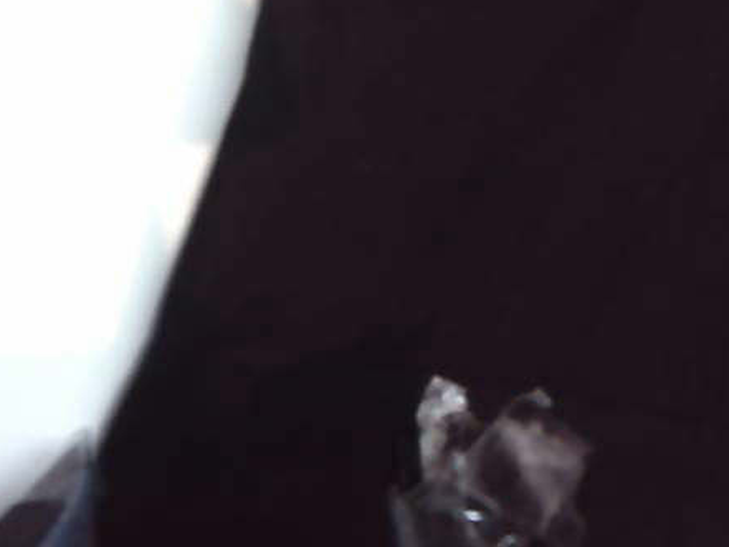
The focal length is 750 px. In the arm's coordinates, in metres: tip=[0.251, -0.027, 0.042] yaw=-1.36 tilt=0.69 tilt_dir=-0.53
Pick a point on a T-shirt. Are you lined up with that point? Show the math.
T-shirt: at (516, 99)
Where the gripper would land, going straight down: (169, 400)
Offset right in the image ≈ 0.067 m
Offset up in the image ≈ 0.052 m
Image right, in the arm's axes = (cos(yaw), sin(yaw)) = (cos(-1.36), sin(-1.36)) = (0.209, -0.978)
Image up, in the arm's axes = (-sin(yaw), cos(yaw)) = (0.978, 0.209)
Move = offset right * image right + offset up * image up = 0.067 * (0.209, -0.978) + 0.052 * (0.978, 0.209) = (0.065, -0.055) m
New position = tip + move = (0.251, -0.027) + (0.065, -0.055) = (0.316, -0.082) m
Length of the move = sqrt(0.065^2 + (-0.055)^2) = 0.085 m
Lined up (within 0.02 m)? 0.085 >= 0.02, so no
